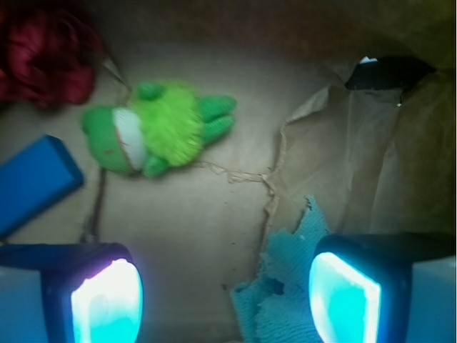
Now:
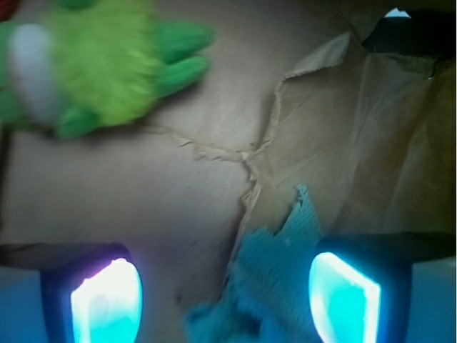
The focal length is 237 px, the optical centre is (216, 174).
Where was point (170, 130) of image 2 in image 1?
[210, 164]
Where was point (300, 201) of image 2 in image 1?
[309, 207]
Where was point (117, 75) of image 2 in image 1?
[180, 136]
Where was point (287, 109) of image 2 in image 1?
[292, 141]
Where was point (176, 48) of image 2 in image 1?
[212, 114]
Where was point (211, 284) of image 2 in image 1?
[248, 275]
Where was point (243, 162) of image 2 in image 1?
[263, 181]
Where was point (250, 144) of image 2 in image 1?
[268, 168]
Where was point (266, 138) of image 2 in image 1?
[278, 163]
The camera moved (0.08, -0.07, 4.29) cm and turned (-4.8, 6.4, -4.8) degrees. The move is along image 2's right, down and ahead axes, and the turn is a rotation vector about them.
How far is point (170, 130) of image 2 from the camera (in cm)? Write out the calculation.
Match in image 1: (210, 164)
Lens distortion: small
Corrected for the turn = (210, 164) rotated by (4.8, -6.4, 4.8) degrees = (185, 142)
Shift in x = 185 - 170 = 15 px
Pixels from centre = 185 - 216 = -31 px
Depth = (focal length × move right - pixels from centre × move ahead) / shift = (237 × 0.08 - (-31) × 4.29) / 15 = (18.96 - (-132.99)) / 15 = 151.95 / 15 = 10.1 cm
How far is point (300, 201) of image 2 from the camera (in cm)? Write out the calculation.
Match in image 1: (309, 207)
Lens distortion: small
Corrected for the turn = (309, 207) rotated by (4.8, -6.4, 4.8) degrees = (277, 192)
Shift in x = 277 - 300 = -23 px
Pixels from centre = 277 - 216 = 61 px
Depth = (focal length × move right - pixels from centre × move ahead) / shift = (237 × 0.08 - 61 × 4.29) / (-23) = (18.96 - 261.69) / (-23) = -242.73 / (-23) = 10.6 cm
